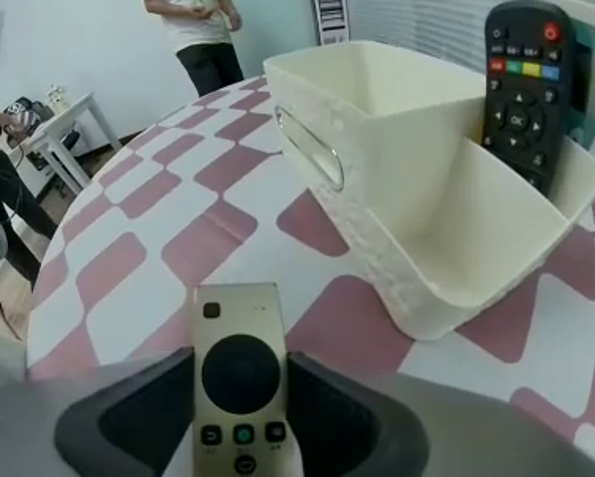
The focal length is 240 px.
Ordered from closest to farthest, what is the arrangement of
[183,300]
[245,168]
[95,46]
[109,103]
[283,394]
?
[283,394], [183,300], [245,168], [95,46], [109,103]

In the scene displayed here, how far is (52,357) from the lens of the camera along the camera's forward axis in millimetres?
131

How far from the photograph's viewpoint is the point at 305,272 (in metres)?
0.175

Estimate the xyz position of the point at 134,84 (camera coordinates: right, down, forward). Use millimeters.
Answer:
(-1455, -1472, 1653)

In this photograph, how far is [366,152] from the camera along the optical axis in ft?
0.363

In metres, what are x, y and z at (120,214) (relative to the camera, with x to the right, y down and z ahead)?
(-0.219, -0.031, 0.245)

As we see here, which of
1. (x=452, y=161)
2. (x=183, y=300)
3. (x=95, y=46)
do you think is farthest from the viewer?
(x=95, y=46)

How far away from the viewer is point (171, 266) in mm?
188

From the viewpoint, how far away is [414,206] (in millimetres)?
150

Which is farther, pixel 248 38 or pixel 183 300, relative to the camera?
pixel 248 38

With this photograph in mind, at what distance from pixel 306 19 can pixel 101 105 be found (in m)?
2.104

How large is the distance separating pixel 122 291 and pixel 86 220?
0.170m

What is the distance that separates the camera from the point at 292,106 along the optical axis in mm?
179

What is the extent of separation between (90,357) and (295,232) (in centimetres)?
20.1

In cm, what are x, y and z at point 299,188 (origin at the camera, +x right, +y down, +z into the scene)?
(0.2, -4.9, 23.4)

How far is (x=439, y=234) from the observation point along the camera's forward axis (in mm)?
168

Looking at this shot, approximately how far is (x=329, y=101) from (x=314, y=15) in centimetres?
222.4

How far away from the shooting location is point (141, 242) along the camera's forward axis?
0.210 m

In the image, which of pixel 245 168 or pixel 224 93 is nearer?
pixel 245 168

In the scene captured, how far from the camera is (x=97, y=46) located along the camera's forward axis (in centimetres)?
127.2

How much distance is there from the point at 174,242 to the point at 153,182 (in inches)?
5.24

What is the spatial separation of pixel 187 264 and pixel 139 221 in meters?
0.103

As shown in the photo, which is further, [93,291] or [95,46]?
[95,46]
